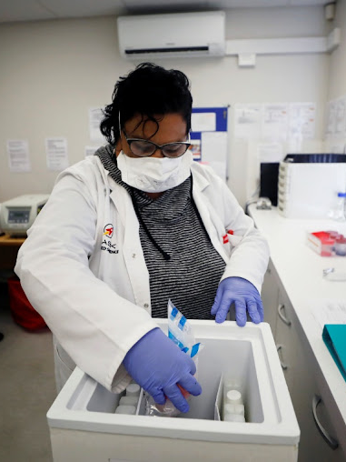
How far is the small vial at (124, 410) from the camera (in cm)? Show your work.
Edges: (116, 408), (136, 410)
Real size ≈ 3.9 cm
Size in pixels = √((136 − 116)² + (410 − 408)²) = 20 px
Focal length ≈ 320 px
Depth = focal length × real size ÷ size in pixels = 320 × 3.9 ÷ 20 = 62.4 cm
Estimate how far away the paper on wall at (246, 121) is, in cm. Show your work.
Edges: (246, 103), (246, 138)
Real size ≈ 29.7 cm
Size in pixels = 138 − 103 = 35 px
Depth = focal length × real size ÷ size in pixels = 320 × 29.7 ÷ 35 = 271.5 cm
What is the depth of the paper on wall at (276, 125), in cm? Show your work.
Edges: (275, 103), (275, 141)
Real size ≈ 32.2 cm
Size in pixels = 141 − 103 = 38 px
Depth = focal length × real size ÷ size in pixels = 320 × 32.2 ÷ 38 = 271.2 cm
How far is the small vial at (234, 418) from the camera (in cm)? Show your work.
Edges: (223, 417), (245, 419)
Real size ≈ 4.0 cm
Size in pixels = √((245 − 223)² + (419 − 417)²) = 22 px
Depth = focal length × real size ÷ size in pixels = 320 × 4.0 ÷ 22 = 58.2 cm
